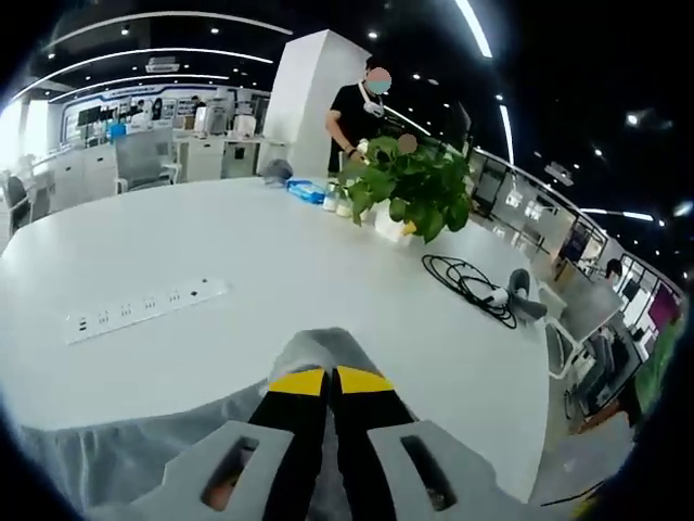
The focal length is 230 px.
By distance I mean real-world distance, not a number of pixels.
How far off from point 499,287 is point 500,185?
573.8 centimetres

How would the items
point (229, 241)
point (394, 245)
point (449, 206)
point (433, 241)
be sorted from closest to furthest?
point (229, 241), point (449, 206), point (394, 245), point (433, 241)

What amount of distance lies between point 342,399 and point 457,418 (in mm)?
262

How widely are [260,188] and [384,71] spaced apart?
45.81 inches

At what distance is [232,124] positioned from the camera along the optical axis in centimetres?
271.6

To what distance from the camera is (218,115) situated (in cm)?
245.1

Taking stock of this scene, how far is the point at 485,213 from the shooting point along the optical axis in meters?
4.96

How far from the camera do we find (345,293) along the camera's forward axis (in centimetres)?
39.4

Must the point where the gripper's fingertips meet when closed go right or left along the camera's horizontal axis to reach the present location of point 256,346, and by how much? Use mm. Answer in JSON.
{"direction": "left", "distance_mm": 99}

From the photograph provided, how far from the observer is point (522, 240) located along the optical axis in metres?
4.31

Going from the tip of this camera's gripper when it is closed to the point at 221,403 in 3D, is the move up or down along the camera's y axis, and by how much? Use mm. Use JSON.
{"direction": "down", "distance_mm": 93}

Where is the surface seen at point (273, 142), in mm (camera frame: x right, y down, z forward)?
(-838, -1556, 2602)

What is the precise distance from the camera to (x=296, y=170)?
2967 mm

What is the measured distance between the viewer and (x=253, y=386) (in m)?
0.21

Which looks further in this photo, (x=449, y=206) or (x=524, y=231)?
(x=524, y=231)

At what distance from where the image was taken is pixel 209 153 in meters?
1.97

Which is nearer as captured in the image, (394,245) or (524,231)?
(394,245)

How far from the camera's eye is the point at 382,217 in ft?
2.15

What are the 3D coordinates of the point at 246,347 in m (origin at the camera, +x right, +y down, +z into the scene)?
(-0.112, 0.103, 0.252)

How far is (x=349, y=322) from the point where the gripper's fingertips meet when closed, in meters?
0.22

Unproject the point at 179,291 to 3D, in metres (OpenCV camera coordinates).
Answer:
(-0.241, 0.043, 0.286)

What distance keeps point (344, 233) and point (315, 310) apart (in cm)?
30.6

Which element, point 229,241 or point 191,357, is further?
point 229,241

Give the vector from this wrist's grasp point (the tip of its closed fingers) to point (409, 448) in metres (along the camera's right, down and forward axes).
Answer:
(0.023, 0.003, -0.076)

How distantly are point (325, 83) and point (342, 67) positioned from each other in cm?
43.2

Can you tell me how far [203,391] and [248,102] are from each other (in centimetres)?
678.8

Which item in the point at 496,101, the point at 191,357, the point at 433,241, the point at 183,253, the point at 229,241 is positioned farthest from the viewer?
the point at 496,101
